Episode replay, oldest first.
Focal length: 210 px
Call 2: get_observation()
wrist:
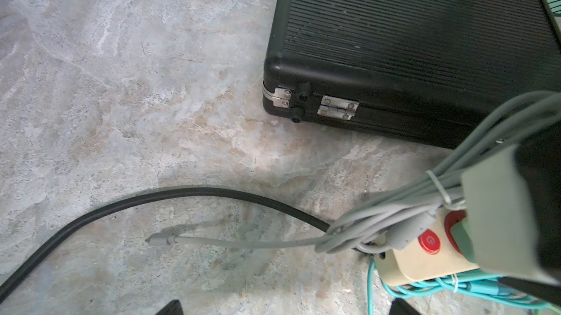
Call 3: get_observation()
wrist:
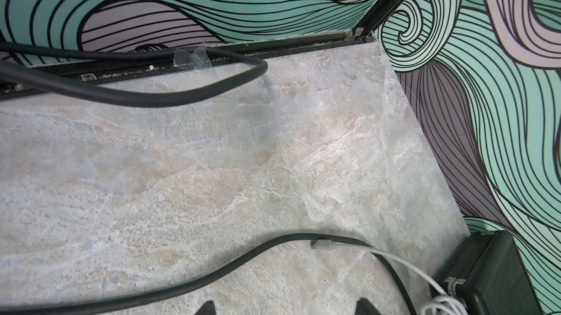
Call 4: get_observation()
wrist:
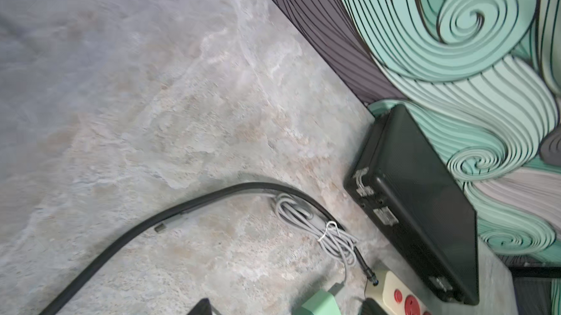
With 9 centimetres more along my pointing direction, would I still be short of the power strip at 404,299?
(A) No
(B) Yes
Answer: B
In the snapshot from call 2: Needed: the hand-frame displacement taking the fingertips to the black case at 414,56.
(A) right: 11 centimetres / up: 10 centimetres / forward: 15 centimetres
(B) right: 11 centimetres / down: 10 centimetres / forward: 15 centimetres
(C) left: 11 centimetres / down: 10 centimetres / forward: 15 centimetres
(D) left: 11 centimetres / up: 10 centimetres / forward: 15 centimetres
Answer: A
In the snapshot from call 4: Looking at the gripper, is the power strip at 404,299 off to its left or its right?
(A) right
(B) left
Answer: A
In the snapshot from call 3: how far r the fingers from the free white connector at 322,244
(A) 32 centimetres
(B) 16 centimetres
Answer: B
